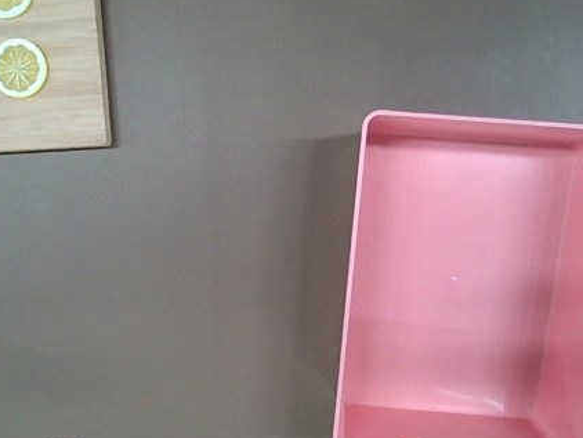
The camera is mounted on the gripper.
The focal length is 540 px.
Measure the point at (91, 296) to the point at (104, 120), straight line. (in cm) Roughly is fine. The distance is about 19 centimeters.
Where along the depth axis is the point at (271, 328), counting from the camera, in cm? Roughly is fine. It's roughly 59 centimeters from the lens.
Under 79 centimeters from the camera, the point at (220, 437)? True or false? True
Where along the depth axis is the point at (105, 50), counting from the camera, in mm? 567 millimeters or so.
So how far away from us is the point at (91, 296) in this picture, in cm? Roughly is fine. Depth: 59 centimeters.
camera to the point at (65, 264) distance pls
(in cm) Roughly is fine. Depth: 59 centimeters.
